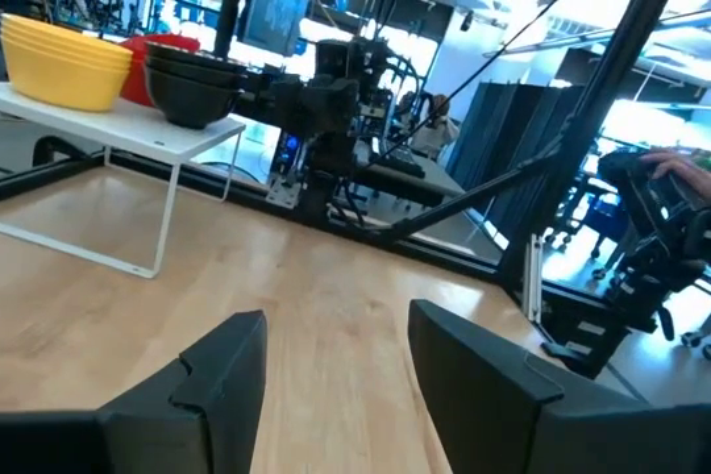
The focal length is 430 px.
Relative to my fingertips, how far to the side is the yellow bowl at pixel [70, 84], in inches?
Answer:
left: 8.7 in
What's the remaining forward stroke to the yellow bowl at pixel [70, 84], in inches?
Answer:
12.8 in
